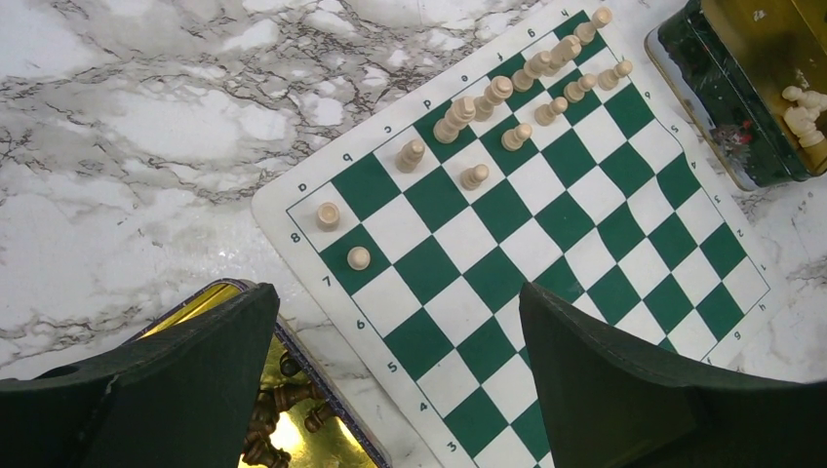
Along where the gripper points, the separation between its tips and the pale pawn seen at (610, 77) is 0.239 m.
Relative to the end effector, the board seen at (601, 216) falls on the right.
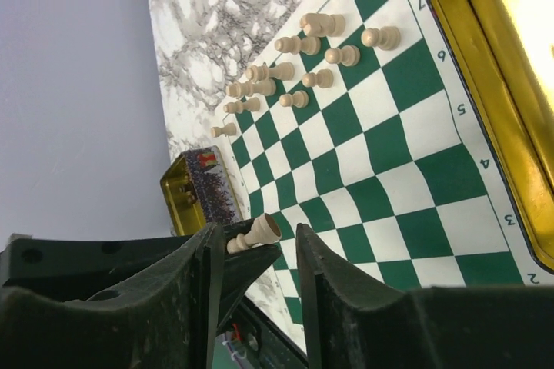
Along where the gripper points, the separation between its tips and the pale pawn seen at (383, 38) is 0.143 m.
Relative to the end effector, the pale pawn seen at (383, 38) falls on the right.
